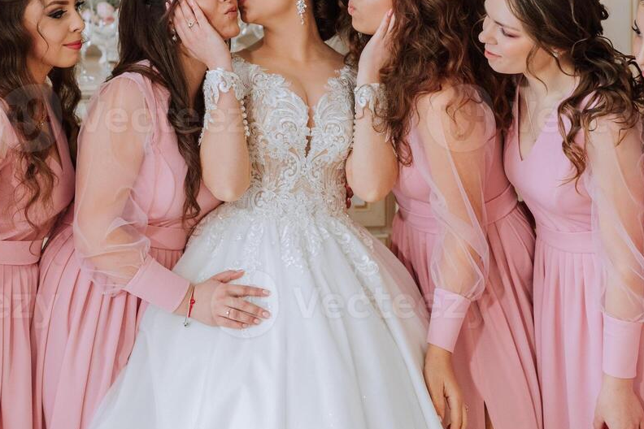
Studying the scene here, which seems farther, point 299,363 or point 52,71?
point 52,71

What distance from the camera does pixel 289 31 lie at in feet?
6.57

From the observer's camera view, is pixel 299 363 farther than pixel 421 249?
No

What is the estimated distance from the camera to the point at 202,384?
5.56 feet

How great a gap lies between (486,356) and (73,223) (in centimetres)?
89

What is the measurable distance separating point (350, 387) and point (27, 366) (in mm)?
646

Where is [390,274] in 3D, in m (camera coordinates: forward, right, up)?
(1.92, 0.14, -0.12)

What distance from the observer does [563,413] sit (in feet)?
6.31

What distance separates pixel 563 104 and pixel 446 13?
323 mm

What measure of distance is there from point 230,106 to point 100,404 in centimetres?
64

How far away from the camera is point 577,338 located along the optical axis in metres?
1.88

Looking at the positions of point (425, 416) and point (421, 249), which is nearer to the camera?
point (425, 416)

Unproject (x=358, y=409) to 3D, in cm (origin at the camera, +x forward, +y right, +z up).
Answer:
(163, 6, -34)

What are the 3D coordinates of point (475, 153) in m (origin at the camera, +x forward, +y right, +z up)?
(1.86, 0.31, 0.13)

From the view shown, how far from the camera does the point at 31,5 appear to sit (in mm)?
1817

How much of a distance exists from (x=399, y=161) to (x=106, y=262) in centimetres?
64

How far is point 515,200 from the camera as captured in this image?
80.4 inches

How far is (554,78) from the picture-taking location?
184cm

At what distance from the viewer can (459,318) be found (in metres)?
1.83

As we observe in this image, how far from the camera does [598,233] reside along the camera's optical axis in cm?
177

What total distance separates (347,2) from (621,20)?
58.3 inches
